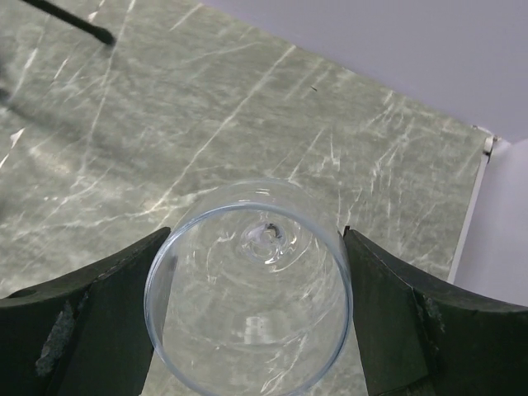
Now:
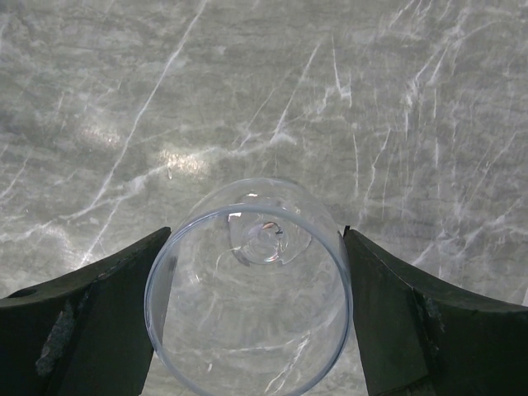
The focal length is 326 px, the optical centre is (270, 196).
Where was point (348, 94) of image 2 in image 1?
[338, 163]
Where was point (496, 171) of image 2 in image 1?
[423, 225]
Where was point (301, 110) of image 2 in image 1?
[307, 167]
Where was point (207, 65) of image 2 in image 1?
[250, 129]
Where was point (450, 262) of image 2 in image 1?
hidden
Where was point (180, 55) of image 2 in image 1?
[232, 119]
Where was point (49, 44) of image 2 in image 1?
[142, 95]
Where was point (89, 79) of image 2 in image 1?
[167, 123]
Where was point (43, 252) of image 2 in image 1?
[106, 238]
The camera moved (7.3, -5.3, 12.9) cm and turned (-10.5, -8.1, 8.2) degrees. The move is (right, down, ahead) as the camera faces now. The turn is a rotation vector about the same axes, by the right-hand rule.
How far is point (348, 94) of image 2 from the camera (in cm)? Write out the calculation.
In image 1: (338, 163)
Lens distortion: small
With the camera's turn undone = (338, 163) rotated by (10.5, 8.1, -8.2) degrees = (381, 84)
Shift in x = 381 - 348 = 33 px
Pixels from centre = 381 - 270 = 111 px
Depth = (focal length * move right - pixels from centre * move ahead) / shift = (326 * 7.3 - 111 * 12.9) / 33 = (2379.8 - 1431.9) / 33 = 947.9 / 33 = 28.7 cm
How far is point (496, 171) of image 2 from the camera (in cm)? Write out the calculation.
In image 1: (423, 225)
Lens distortion: small
With the camera's turn undone = (423, 225) rotated by (10.5, 8.1, -8.2) degrees = (483, 137)
Shift in y = 137 - 171 = -34 px
Pixels from centre = 137 - 196 = -59 px
Depth = (focal length * move down - pixels from centre * move ahead) / shift = (326 * (-5.3) - (-59) * 12.9) / (-34) = (-1727.8 - (-761.1)) / (-34) = -966.7 / (-34) = 28.4 cm
